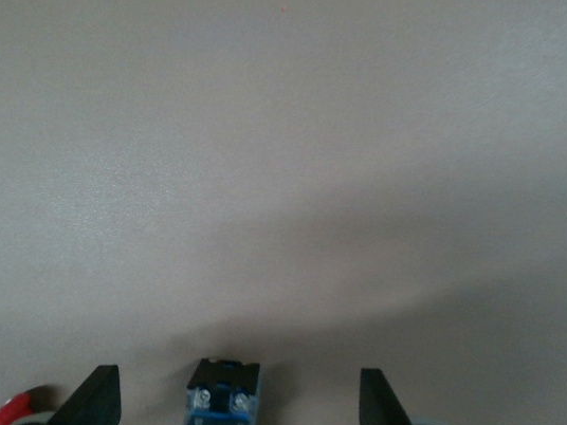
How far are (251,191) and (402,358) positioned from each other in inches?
4.34

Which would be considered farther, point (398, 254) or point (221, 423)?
point (398, 254)

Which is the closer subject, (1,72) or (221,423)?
(221,423)

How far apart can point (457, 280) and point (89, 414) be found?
16.6 centimetres

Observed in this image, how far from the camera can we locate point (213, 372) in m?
0.181

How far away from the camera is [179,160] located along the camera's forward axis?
20.0 cm

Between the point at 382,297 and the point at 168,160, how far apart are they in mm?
124

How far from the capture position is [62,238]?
0.202 meters

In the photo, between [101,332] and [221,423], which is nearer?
[221,423]

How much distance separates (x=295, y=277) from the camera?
19.9cm

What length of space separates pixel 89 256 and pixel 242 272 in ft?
0.256

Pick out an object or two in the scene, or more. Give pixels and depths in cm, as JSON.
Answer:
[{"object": "yellow-capped black-blue button", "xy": [223, 405], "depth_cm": 16.7}]

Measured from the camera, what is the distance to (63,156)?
201 millimetres

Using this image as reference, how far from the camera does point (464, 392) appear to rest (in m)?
0.199

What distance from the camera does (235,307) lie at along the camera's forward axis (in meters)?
0.200

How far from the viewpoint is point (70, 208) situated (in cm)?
20.1

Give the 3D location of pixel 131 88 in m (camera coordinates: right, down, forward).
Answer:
(-0.075, -0.061, 0.200)

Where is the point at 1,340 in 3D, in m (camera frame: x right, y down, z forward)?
(-0.146, 0.066, 0.203)
